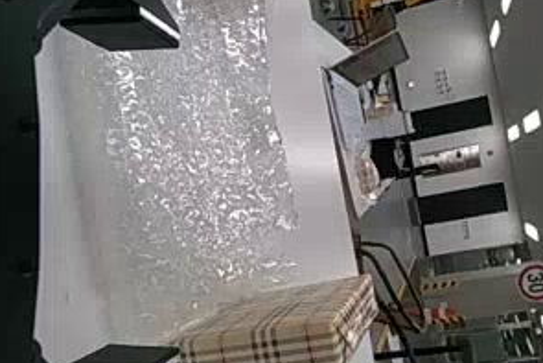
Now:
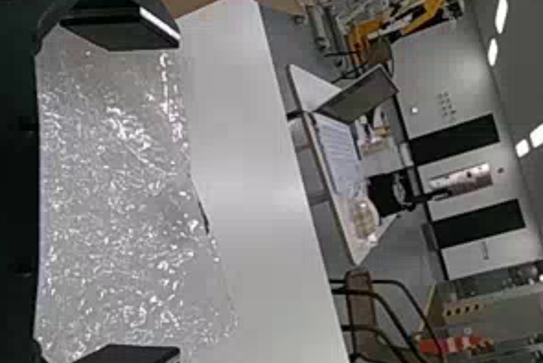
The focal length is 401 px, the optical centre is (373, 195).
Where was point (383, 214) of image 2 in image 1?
[383, 176]
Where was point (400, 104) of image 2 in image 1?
[397, 77]
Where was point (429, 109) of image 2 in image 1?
[426, 85]
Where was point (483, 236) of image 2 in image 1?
[465, 216]
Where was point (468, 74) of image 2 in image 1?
[468, 54]
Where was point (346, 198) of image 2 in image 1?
[354, 153]
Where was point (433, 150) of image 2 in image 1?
[426, 126]
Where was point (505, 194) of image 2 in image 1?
[491, 177]
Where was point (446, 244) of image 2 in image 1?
[429, 220]
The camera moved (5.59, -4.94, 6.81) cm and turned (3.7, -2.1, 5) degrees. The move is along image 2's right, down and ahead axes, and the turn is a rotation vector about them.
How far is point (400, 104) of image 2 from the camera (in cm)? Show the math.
Match in image 1: (397, 77)
Lens distortion: small
With the camera's turn undone = (397, 77) rotated by (-3.7, 2.1, -5) degrees = (402, 102)
Disparity in x = 402 - 400 = 2 px, too small to triangulate
Estimated depth: about 720.9 cm
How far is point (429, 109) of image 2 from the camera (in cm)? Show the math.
Match in image 1: (426, 85)
Lens distortion: small
With the camera's turn undone = (426, 85) rotated by (-3.7, 2.1, -5) degrees = (431, 107)
Disparity in x = 431 - 429 = 2 px, too small to triangulate
Estimated depth: about 713.8 cm
